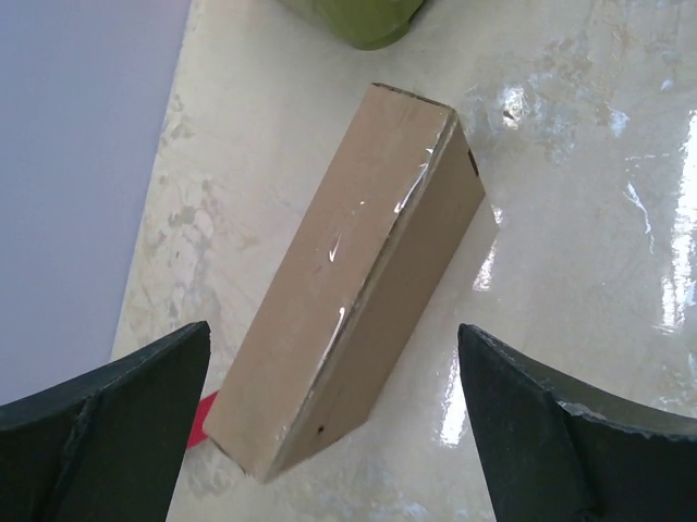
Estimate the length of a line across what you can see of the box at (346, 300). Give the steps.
Actual size ≈ 25.4 cm
Endpoints: (258, 477), (444, 106)
Size in pixels = sqrt((444 - 258)^2 + (477 - 106)^2) = 415 px
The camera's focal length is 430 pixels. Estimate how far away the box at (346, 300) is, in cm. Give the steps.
Distance from the camera = focal length * actual size / size in pixels = 430 * 25.4 / 415 = 26.3 cm
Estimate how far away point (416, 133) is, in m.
0.25
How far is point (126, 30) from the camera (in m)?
0.54
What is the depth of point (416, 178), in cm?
24.8
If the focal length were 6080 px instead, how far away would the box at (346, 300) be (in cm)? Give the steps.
Distance from the camera = focal length * actual size / size in pixels = 6080 * 25.4 / 415 = 372.1 cm
